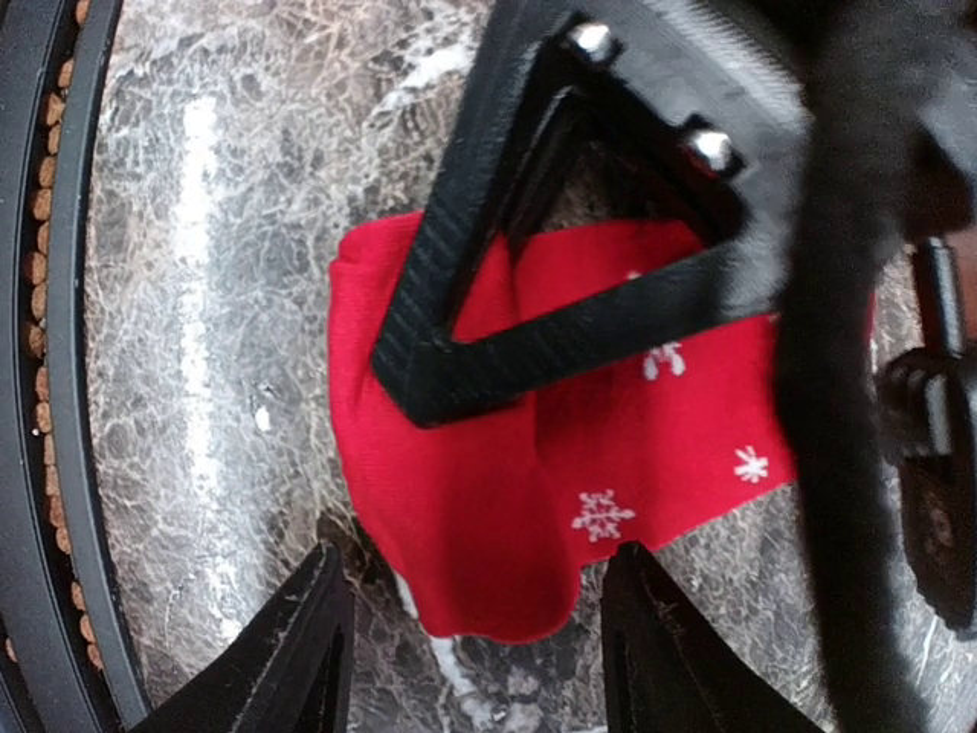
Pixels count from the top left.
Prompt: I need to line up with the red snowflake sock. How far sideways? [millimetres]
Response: Right by 2 mm.

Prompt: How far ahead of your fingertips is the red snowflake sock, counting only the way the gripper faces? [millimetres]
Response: Approximately 13 mm.

